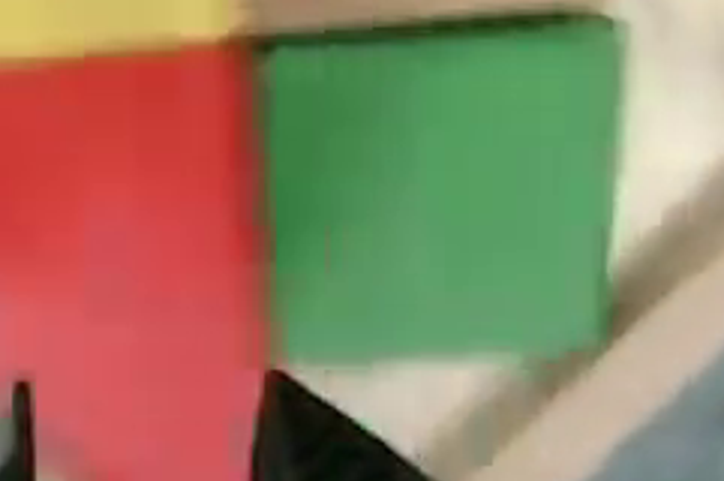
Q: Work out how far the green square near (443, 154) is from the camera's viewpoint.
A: 13.8 centimetres
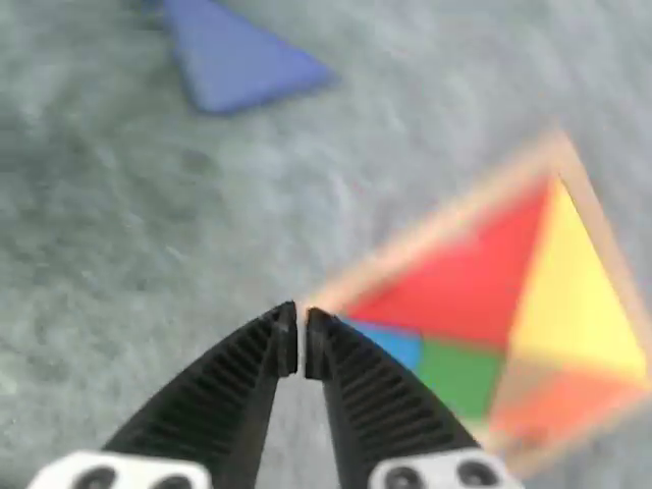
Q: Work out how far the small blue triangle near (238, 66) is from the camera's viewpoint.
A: 16.8 centimetres
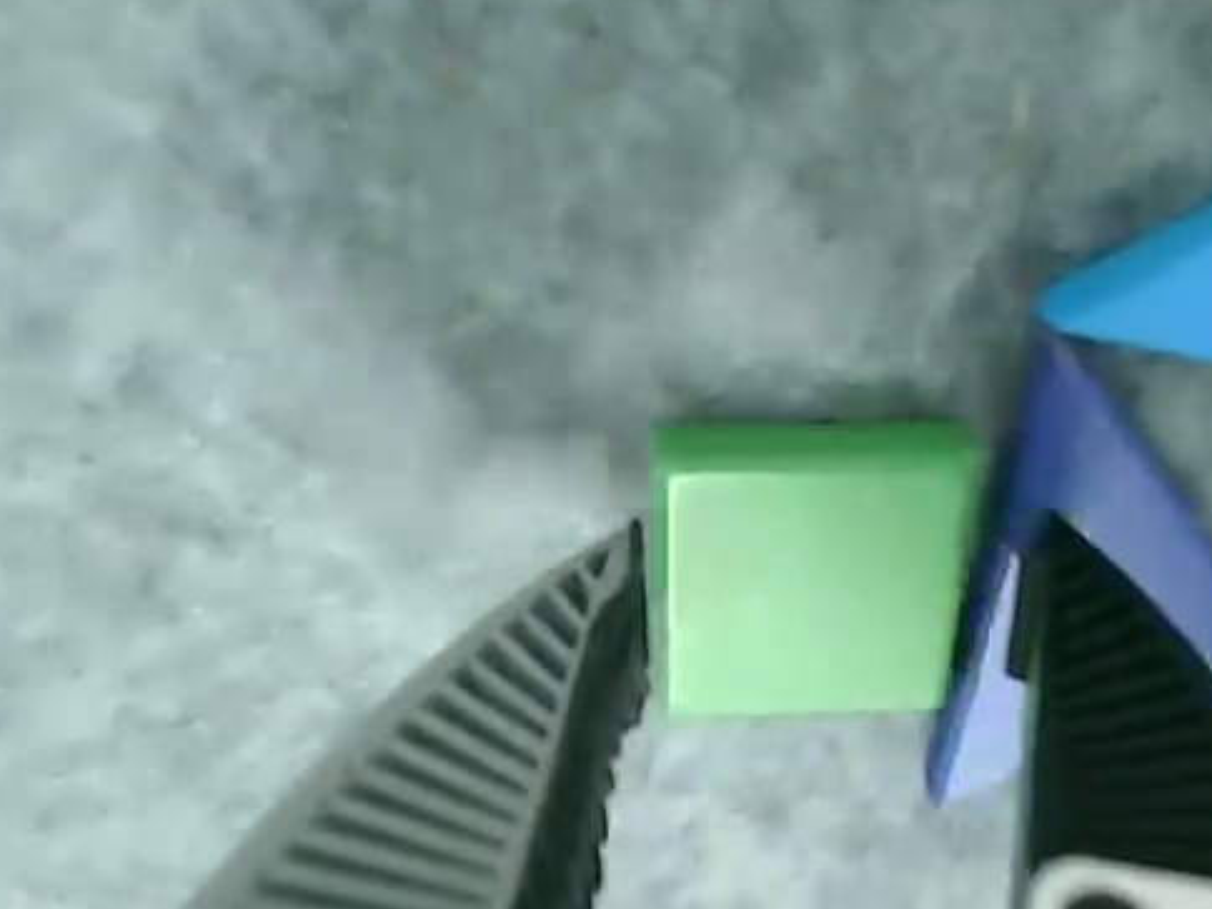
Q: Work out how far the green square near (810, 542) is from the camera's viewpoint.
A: 12.0 centimetres
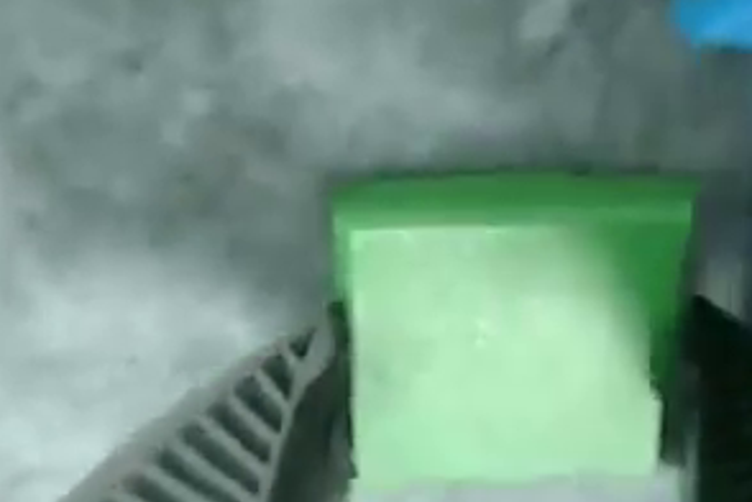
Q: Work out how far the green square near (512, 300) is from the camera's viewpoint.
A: 11.4 centimetres
